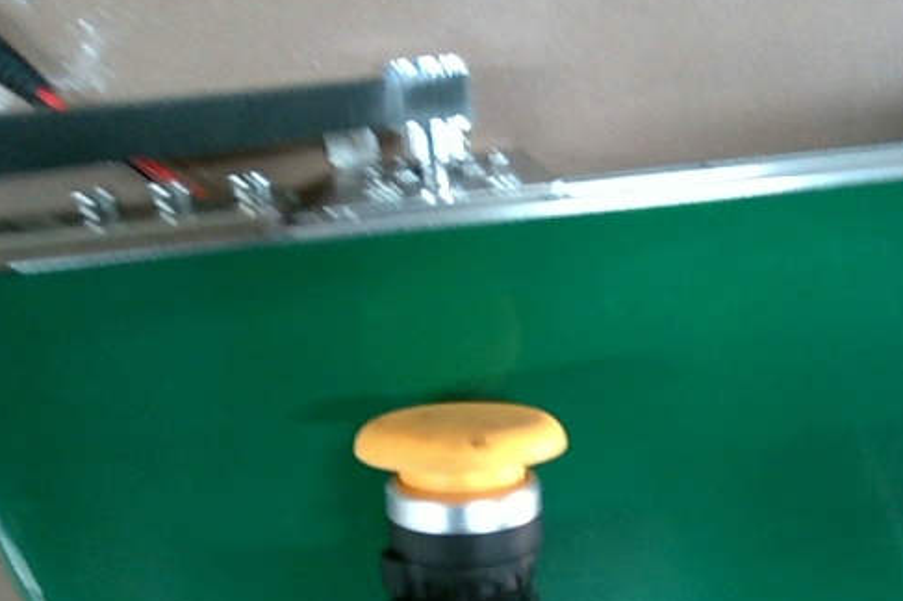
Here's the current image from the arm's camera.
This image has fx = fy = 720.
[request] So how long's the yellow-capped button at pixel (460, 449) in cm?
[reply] around 3.9 centimetres
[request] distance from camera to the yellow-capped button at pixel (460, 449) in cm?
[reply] 12.7 centimetres or so.
